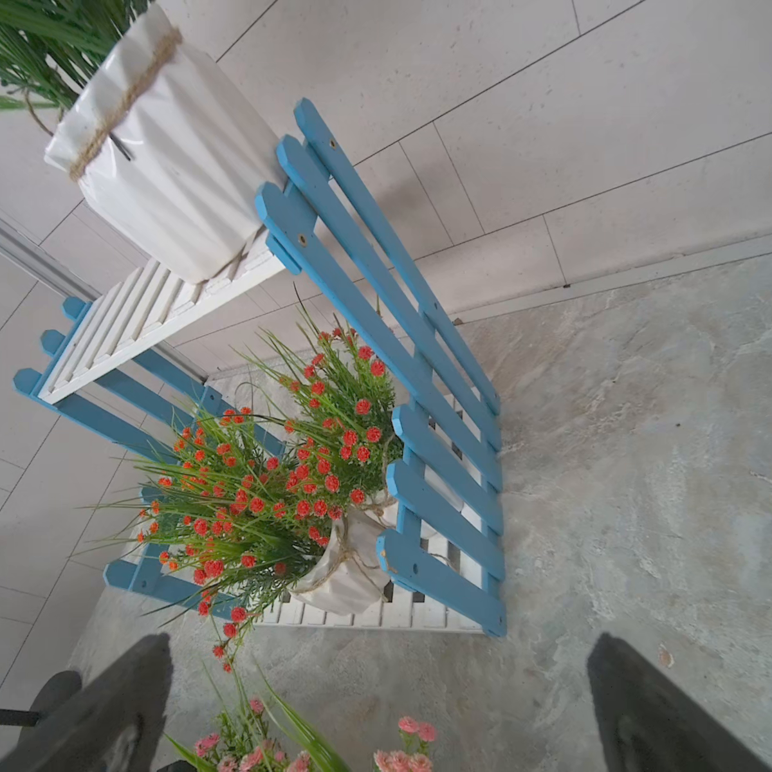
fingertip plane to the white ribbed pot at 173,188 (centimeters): 15.7
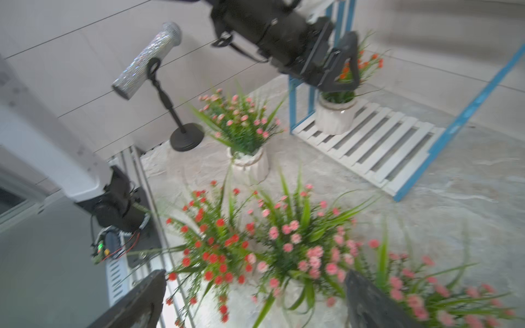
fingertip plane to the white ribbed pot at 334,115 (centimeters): 38.8
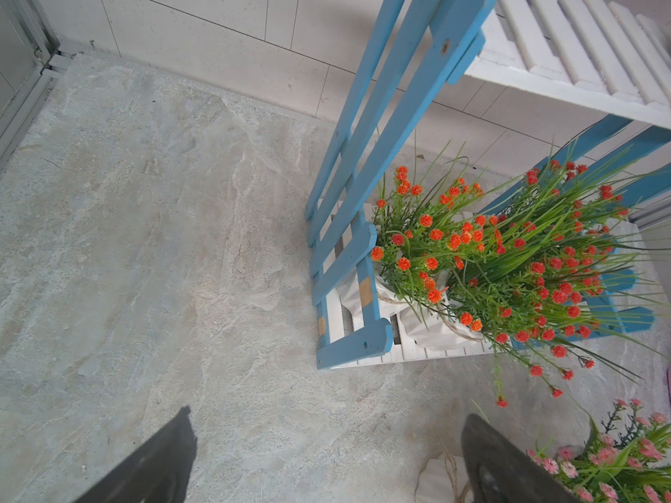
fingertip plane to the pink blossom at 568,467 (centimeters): 6.0
